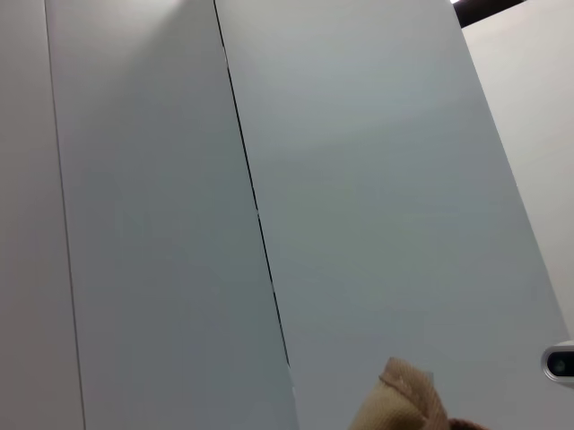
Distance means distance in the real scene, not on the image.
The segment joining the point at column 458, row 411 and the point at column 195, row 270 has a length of 428 mm.
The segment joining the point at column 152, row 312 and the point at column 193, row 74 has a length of 432 mm.
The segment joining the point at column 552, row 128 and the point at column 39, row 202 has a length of 1334 mm.
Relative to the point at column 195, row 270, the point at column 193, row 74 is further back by 148 mm.
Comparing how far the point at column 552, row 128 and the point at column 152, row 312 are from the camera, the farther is the point at column 552, row 128.
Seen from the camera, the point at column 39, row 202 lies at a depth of 539 mm.
